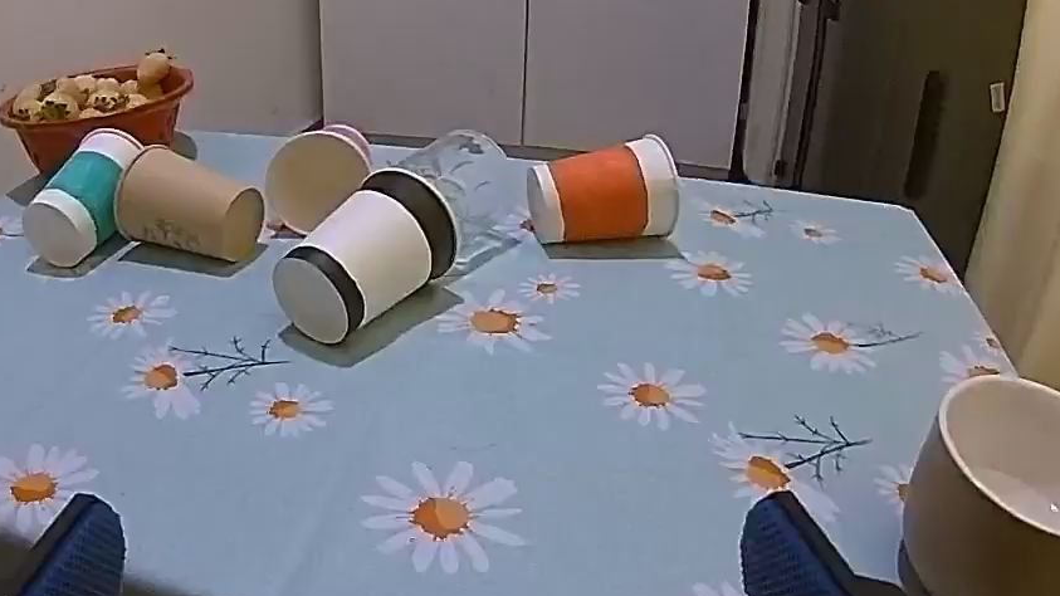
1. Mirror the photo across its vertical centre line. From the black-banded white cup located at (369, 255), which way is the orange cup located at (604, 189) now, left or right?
Left
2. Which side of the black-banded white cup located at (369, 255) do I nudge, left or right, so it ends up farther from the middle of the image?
Right
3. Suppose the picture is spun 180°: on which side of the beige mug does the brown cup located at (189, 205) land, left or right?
Right
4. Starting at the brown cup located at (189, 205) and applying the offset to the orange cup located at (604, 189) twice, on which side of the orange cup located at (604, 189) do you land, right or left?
Right
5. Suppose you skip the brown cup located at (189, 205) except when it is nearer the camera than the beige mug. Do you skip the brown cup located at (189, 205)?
Yes
